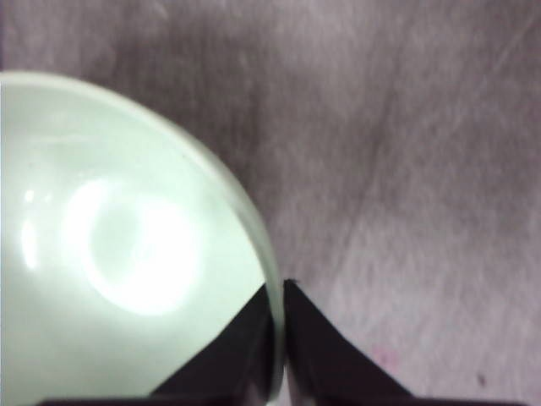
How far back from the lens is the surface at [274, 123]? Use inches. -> around 5.9 inches
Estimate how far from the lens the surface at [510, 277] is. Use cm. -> around 14.3 centimeters
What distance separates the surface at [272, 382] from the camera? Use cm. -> around 10.4 centimeters
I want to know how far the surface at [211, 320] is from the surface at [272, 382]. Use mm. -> around 46 millimeters
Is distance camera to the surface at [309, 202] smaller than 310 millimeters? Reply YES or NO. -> YES
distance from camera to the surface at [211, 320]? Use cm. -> around 14.3 centimeters
